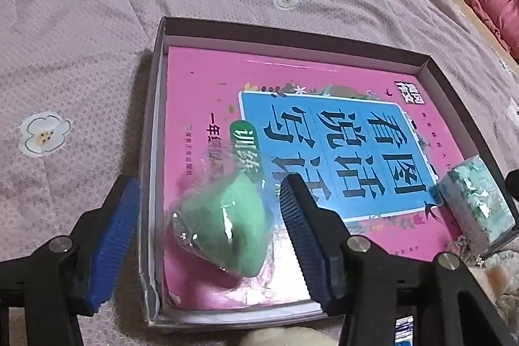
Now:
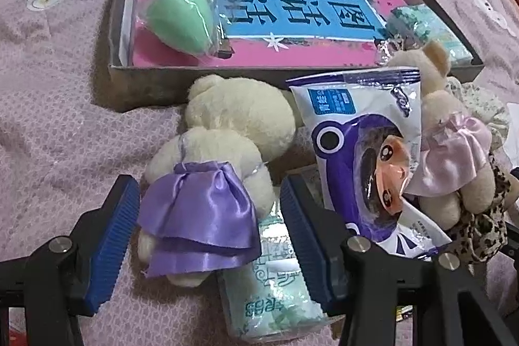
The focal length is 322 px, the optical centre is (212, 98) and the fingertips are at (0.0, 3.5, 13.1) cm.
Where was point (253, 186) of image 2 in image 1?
out of view
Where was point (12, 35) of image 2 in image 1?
[1, 188]
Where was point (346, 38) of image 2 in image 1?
[399, 212]
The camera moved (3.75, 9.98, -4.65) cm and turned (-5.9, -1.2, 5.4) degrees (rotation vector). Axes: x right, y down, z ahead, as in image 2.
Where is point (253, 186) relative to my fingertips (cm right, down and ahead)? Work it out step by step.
In image 1: out of view, so can't triangulate
Depth: about 13.6 cm
Right of the camera = (x - centre x) * depth / focal length = (253 - 212) * 13.6 / 322 = 1.7 cm
Down from the camera = (y - centre y) * depth / focal length = (186 - 98) * 13.6 / 322 = 3.7 cm
From the fingertips = (right, down, depth) - fingertips = (1.7, 3.7, 13.6) - (0.0, 3.5, 13.1) = (1.7, 0.2, 0.5) cm
Between the fingers? yes
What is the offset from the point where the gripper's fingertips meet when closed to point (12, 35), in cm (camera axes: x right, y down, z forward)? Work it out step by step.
In image 1: (1, 188)
Lens distortion: too large to triangulate
Depth: about 21.4 cm
Right of the camera: about -15.7 cm
Down from the camera: about -5.0 cm
From the fingertips = (right, down, depth) - fingertips = (-15.7, -5.0, 21.4) - (0.0, 3.5, 13.1) = (-15.7, -8.5, 8.3) cm
Between the fingers? no
